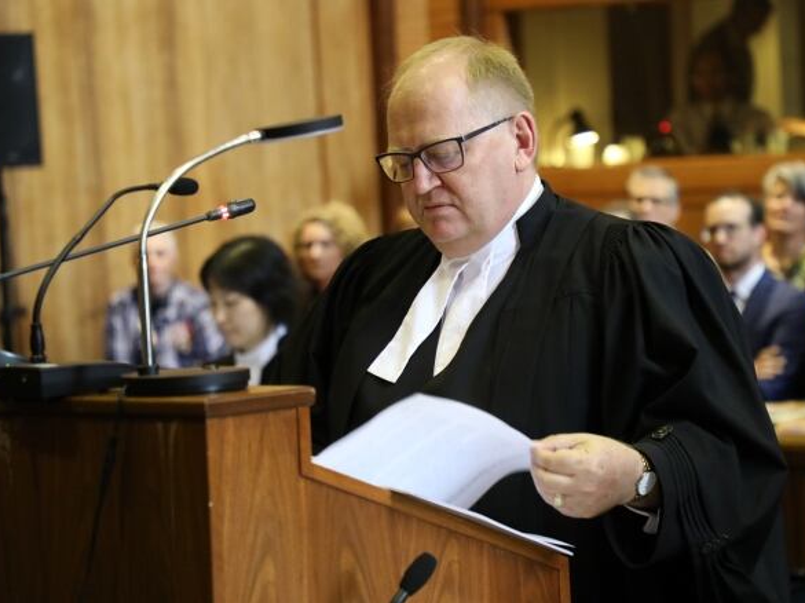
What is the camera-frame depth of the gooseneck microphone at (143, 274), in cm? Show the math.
Edge pixels: (310, 118), (135, 378)
Actual size across the view ≈ 38.8 cm
Apparent size = √((310 - 135)² + (378 - 118)²) = 313 px
Focal length ≈ 1510 px
Depth = focal length · actual size / apparent size = 1510 · 38.8 / 313 = 187.2 cm
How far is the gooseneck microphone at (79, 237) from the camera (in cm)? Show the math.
Edge pixels: (192, 178), (29, 360)
Actual size across the view ≈ 34.9 cm
Apparent size = √((192 - 29)² + (360 - 178)²) = 244 px
Depth = focal length · actual size / apparent size = 1510 · 34.9 / 244 = 216.0 cm
